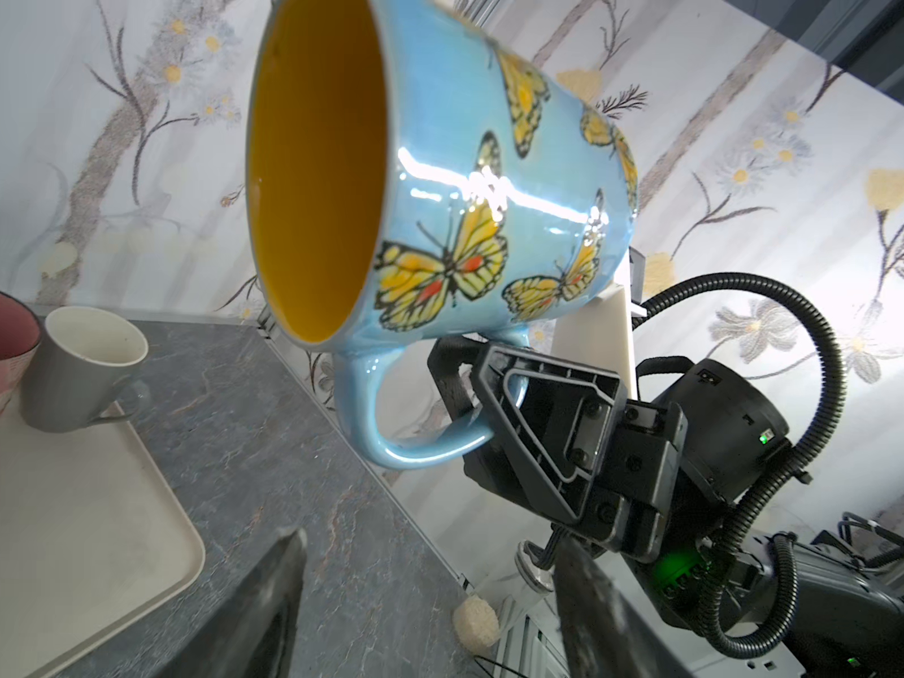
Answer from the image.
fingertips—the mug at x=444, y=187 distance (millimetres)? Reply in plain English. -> The Euclidean distance from the gripper fingertips to the mug at x=444, y=187 is 81 millimetres.
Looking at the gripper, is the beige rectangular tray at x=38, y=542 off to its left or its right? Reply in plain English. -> The side of the gripper that the beige rectangular tray at x=38, y=542 is on is the left.
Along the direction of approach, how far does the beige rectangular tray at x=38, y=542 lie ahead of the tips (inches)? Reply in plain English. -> To be level with the beige rectangular tray at x=38, y=542, the gripper must still advance 5.8 inches.
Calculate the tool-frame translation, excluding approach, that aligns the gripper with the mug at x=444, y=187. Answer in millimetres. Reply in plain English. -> In the gripper's frame, pointing the fingers straight at the mug at x=444, y=187 calls for a shift of 4 millimetres right and 78 millimetres up.
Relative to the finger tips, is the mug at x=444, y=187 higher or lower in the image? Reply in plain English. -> The mug at x=444, y=187 is higher in the image.
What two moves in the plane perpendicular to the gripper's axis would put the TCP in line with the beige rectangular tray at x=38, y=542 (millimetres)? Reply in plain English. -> The alignment correction needed for the beige rectangular tray at x=38, y=542 in gripper coordinates is 318 millimetres left and 193 millimetres down.
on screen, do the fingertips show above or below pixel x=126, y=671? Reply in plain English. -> In the image, the fingertips are above pixel x=126, y=671.
